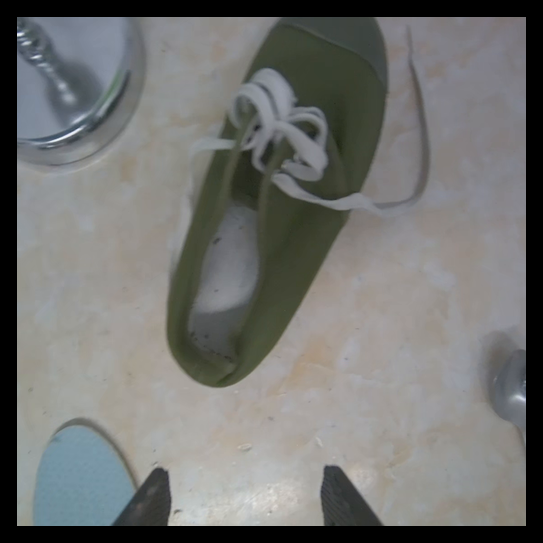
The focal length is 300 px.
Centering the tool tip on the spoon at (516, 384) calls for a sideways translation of 18.6 cm right.
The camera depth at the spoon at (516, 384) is 21.2 cm.
